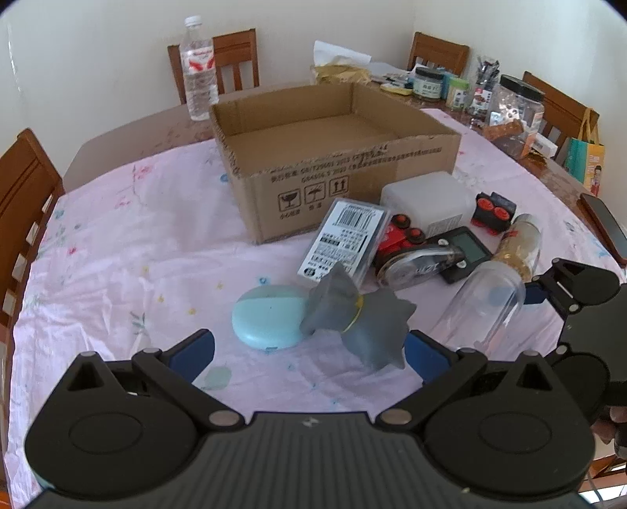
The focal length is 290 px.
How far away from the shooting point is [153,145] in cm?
44.7

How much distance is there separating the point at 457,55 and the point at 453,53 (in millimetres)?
33

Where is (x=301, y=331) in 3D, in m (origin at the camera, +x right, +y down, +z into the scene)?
(-0.005, 0.045, 0.190)

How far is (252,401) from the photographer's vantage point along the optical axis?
0.178 metres

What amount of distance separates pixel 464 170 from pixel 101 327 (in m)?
0.476

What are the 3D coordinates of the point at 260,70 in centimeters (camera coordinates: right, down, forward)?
(-23.2, -89.9, 113.7)

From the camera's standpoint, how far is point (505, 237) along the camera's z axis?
0.236 metres

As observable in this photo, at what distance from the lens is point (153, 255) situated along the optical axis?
0.259m

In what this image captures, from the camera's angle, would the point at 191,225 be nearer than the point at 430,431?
No

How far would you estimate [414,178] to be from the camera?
27.9 cm

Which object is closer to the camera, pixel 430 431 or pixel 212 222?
pixel 430 431

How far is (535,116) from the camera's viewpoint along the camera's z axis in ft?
1.136

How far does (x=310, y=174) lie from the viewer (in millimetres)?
234

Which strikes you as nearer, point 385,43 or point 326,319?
point 326,319

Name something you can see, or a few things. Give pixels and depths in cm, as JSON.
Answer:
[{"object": "grey toy", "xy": [355, 319], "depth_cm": 17.4}, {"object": "pink tablecloth", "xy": [137, 243], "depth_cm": 27.1}, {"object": "blue round case", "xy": [269, 319], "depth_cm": 19.6}]

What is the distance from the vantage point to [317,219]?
27.7 cm

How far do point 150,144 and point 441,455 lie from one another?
0.577 metres

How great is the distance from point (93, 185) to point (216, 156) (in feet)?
0.704
